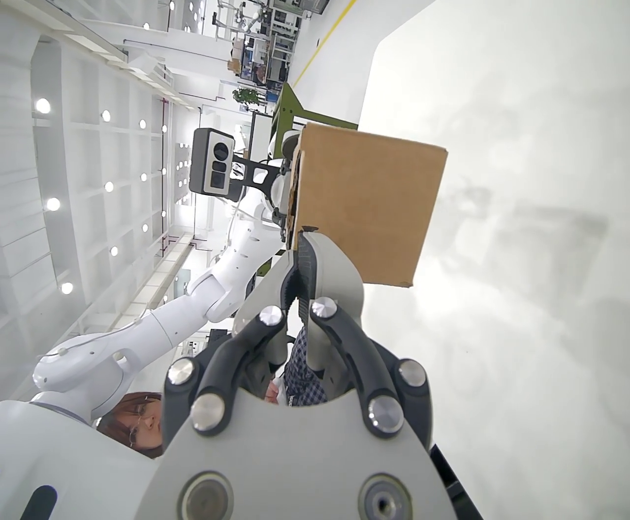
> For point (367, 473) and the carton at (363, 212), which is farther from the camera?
the carton at (363, 212)
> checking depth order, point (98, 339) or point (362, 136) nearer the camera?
point (362, 136)
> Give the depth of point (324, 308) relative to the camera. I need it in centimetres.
8.4 centimeters
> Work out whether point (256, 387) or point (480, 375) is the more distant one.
point (480, 375)
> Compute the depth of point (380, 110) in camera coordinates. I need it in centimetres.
48.8 centimeters
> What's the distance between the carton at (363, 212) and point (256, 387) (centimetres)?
10.9 centimeters
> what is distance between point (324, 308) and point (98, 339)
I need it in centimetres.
50.1 centimeters
